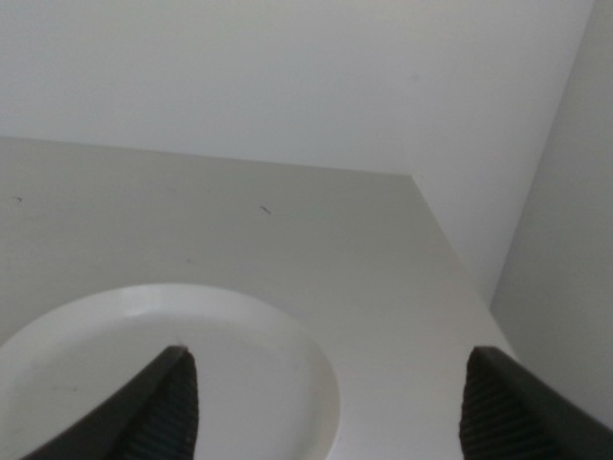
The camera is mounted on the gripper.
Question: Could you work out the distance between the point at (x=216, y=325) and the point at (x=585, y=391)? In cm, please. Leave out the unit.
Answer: 38

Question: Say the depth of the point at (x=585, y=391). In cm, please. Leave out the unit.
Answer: 56

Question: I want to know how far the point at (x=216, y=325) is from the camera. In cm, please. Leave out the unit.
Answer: 38

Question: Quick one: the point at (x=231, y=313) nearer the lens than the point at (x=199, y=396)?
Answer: No.

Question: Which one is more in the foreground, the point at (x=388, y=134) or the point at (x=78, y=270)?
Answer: point at (x=78, y=270)

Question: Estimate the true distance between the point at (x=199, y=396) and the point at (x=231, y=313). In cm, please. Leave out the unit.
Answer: 7

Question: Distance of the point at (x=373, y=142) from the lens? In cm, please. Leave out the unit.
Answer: 64

